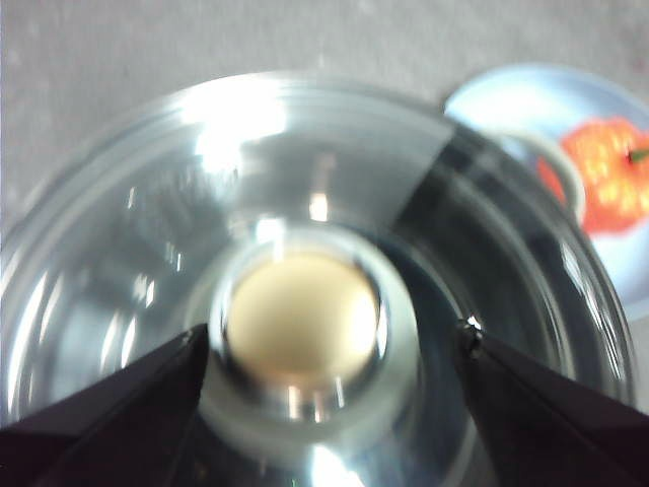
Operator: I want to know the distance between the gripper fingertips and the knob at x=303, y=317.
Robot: 0.8 inches
